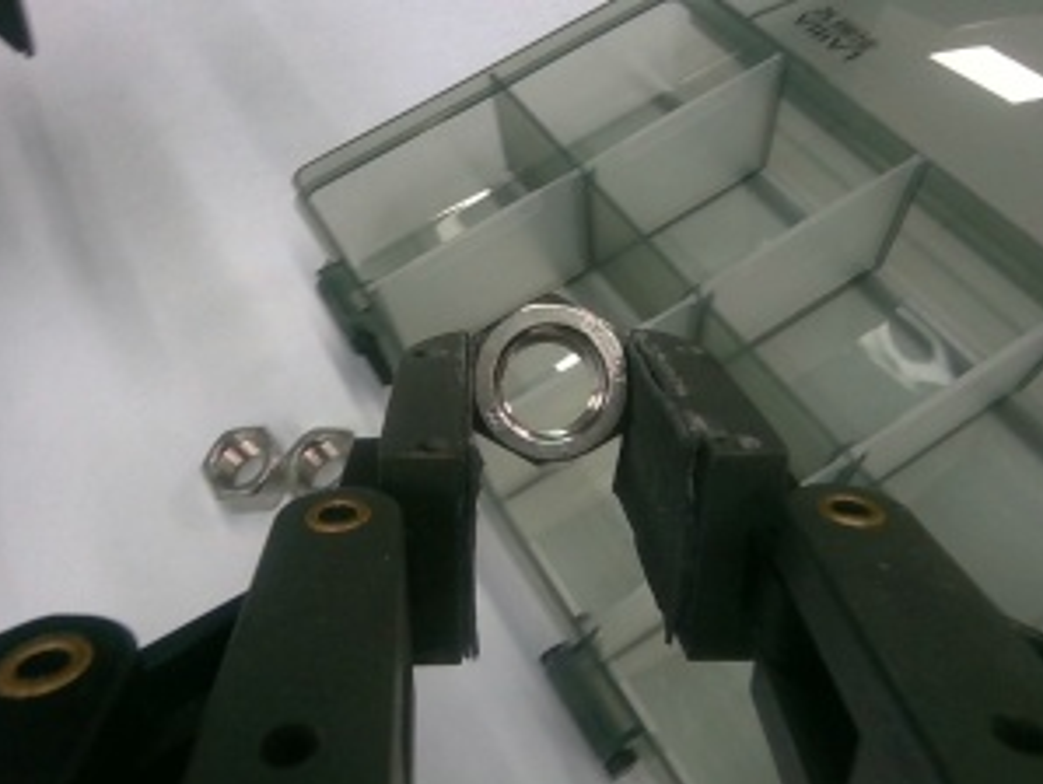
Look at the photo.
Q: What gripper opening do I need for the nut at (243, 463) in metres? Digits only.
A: 0.02
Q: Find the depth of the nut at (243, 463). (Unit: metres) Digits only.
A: 0.20
